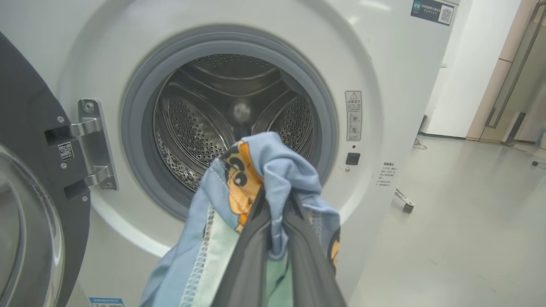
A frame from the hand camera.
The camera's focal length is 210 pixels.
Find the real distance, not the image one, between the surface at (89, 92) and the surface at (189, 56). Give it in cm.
roughly 14.6 cm
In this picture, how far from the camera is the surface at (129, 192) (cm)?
roughly 34.2 cm
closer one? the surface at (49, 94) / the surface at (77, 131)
the surface at (49, 94)
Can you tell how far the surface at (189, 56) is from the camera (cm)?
roughly 27.7 cm
